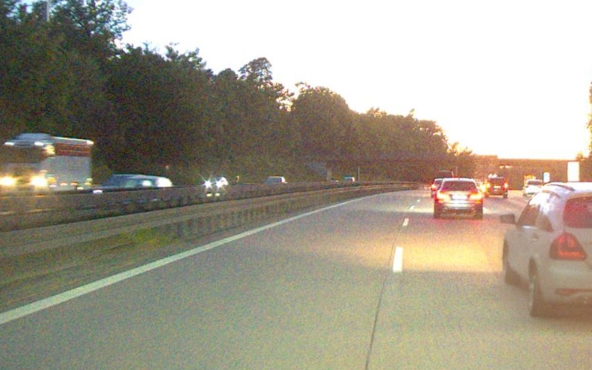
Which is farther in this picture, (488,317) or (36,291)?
(36,291)

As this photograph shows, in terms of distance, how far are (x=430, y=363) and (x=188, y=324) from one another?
3283 mm

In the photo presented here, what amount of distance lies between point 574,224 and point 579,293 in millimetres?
718

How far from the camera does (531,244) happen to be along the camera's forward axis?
12422mm

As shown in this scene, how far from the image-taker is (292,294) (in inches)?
571

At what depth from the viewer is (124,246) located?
22170 millimetres

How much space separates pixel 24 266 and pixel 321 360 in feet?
26.8

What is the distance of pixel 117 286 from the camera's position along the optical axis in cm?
1557

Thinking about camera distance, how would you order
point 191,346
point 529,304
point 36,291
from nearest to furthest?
1. point 191,346
2. point 529,304
3. point 36,291

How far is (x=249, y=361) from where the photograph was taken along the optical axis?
9.24m

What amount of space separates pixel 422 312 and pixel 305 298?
198 centimetres

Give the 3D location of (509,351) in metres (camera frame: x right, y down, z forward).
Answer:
(1.86, 1.39, 9.68)

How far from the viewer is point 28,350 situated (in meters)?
9.82

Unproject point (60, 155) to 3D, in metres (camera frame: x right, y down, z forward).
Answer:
(-15.56, -1.89, 76.33)

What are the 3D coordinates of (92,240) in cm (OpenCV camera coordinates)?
(-323, 84, 1827)

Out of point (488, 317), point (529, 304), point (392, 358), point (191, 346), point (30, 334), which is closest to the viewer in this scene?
point (392, 358)

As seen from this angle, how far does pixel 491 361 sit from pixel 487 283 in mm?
6721

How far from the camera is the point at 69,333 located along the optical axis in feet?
35.8

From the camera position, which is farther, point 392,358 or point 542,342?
point 542,342

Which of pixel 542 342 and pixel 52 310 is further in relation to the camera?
pixel 52 310

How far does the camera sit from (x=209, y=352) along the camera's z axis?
9.71 metres

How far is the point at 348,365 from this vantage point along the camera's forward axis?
8.97 metres

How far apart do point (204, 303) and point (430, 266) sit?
21.3ft
